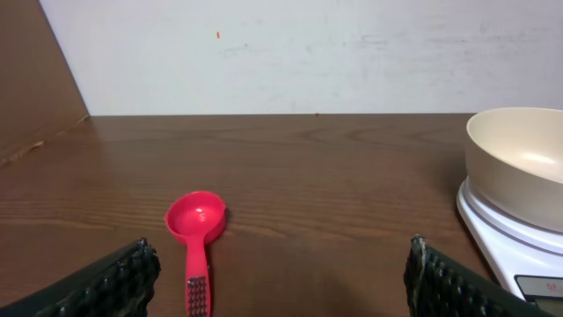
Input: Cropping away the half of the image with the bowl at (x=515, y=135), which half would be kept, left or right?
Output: left
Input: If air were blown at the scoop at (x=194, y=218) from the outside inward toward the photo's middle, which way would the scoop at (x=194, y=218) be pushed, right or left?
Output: right
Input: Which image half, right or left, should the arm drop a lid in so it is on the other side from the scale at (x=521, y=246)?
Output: left
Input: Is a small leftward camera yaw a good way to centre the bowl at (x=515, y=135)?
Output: no
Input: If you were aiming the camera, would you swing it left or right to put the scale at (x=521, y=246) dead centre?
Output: right
